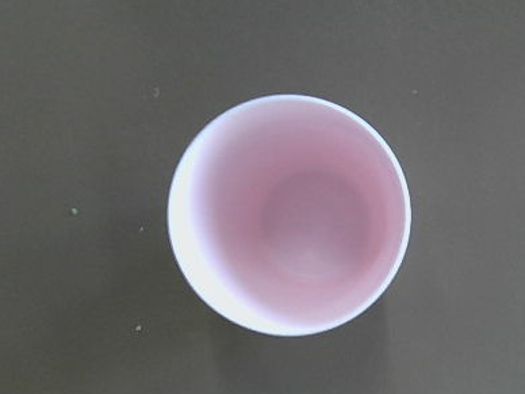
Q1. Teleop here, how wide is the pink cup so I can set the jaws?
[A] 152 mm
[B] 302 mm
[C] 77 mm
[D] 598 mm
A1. [C]

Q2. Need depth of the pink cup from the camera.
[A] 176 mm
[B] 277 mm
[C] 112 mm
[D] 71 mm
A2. [B]

